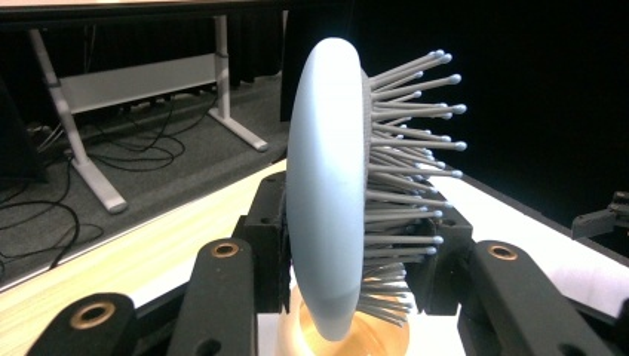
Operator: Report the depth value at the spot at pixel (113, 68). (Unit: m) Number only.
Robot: 1.48
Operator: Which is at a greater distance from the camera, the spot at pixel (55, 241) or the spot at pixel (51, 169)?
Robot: spot at pixel (51, 169)
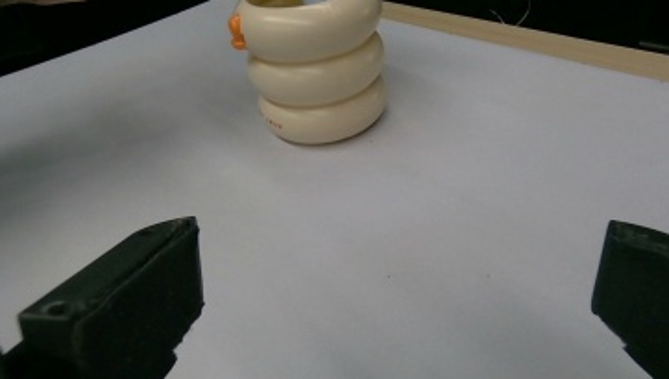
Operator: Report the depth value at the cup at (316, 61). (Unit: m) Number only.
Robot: 0.26
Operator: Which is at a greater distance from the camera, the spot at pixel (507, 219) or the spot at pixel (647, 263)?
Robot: spot at pixel (507, 219)
